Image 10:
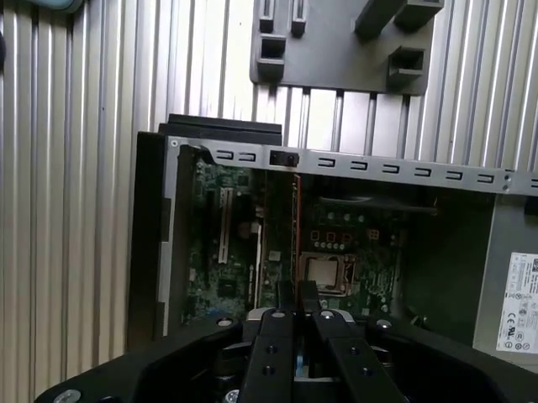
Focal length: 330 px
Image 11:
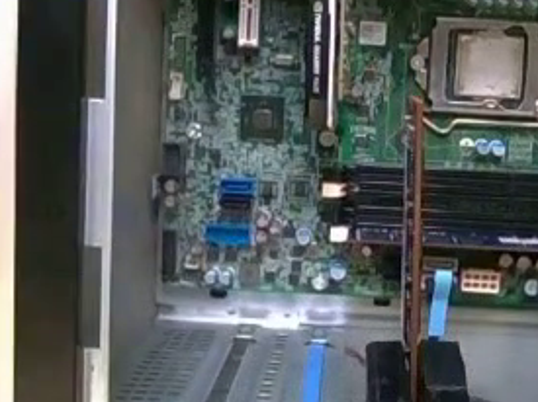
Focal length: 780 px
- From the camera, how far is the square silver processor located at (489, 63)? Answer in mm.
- Around 364 millimeters.
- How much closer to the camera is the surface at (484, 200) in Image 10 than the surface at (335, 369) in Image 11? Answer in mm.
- 92 millimeters.
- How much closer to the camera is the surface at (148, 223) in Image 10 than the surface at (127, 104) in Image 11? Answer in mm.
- 105 millimeters.
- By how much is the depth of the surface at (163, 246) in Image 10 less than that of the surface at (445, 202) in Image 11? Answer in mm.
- 137 millimeters.
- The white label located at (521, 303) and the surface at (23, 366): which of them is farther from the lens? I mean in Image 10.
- The surface at (23, 366).
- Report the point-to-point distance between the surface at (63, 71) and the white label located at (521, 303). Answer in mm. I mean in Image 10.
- Around 506 millimeters.
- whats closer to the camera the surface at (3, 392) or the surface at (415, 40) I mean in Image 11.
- The surface at (415, 40).
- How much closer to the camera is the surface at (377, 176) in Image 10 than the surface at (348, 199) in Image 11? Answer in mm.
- 150 millimeters.
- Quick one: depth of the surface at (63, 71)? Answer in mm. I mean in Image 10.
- Around 381 millimeters.
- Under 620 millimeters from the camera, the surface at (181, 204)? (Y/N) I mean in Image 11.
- Y.
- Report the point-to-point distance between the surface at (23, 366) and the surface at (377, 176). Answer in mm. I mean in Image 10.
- Around 483 millimeters.
